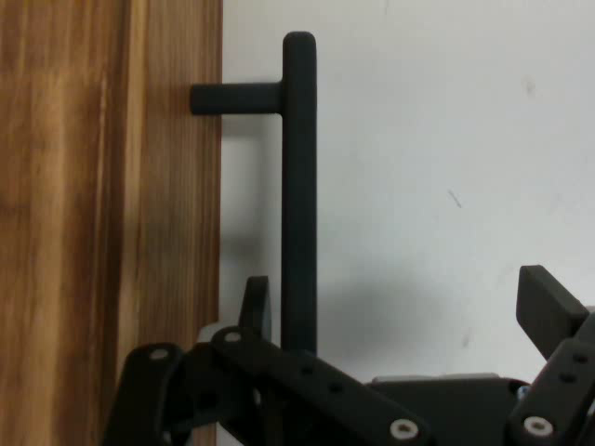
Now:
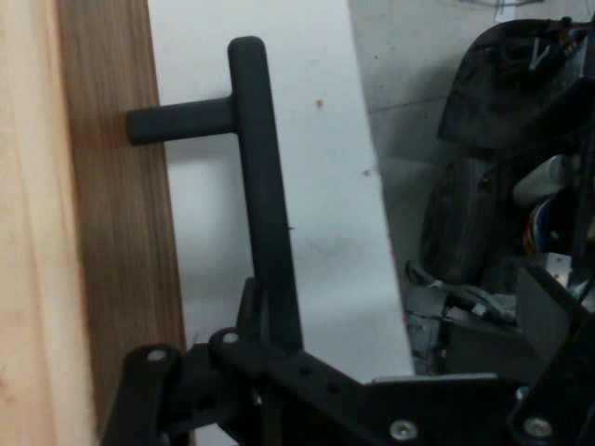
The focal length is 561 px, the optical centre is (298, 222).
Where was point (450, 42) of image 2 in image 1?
out of view
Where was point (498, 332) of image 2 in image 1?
out of view
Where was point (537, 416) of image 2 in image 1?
on the gripper
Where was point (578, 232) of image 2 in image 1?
out of view
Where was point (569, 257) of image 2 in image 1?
out of view
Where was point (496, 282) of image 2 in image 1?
out of view
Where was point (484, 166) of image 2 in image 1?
out of view
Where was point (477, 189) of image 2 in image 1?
out of view
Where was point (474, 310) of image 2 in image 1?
out of view
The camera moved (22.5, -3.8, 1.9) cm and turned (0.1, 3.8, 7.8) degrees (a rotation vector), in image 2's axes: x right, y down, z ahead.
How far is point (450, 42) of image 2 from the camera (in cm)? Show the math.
Match in image 1: out of view, so can't triangulate
Depth by eye ≈ 79.0 cm
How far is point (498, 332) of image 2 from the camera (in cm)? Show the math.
Match in image 1: out of view, so can't triangulate
Depth by eye ≈ 60.1 cm
